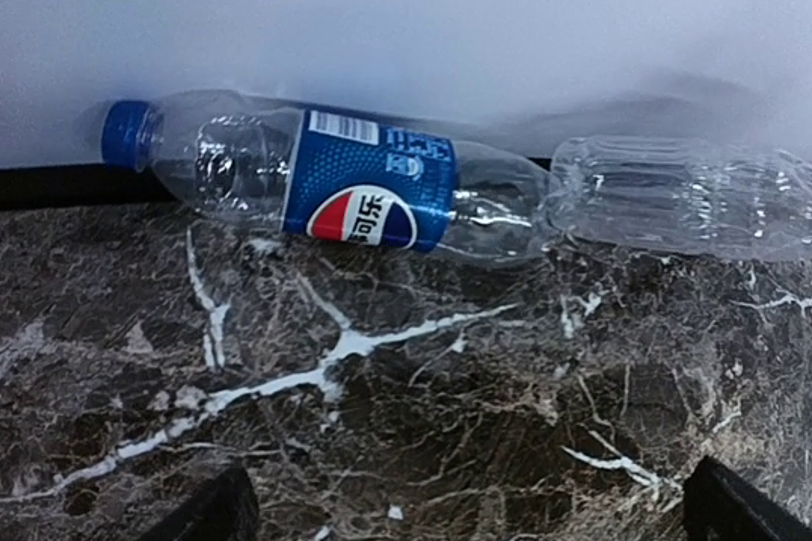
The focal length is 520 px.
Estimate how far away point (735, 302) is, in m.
0.407
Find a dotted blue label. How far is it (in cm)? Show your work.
Pixel: (372, 183)
Endpoints: (294, 169), (451, 200)
Span in pixels = sqrt((451 - 294)^2 + (200 - 169)^2) = 160 px
Actual span: about 7.6 cm
Distance = focal length * actual span / span in pixels = 520 * 7.6 / 160 = 24.7 cm
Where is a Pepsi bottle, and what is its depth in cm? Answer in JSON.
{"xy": [254, 162], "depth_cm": 22.2}
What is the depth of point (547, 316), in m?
0.308
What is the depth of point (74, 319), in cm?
18.8
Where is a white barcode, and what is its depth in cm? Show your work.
Pixel: (358, 130)
Endpoints: (311, 121), (378, 134)
Span in pixels = sqrt((378 - 311)^2 + (134 - 121)^2) = 68 px
Actual span: about 3.2 cm
Distance = focal length * actual span / span in pixels = 520 * 3.2 / 68 = 24.5 cm
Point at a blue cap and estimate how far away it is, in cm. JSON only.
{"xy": [127, 145], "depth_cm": 20.4}
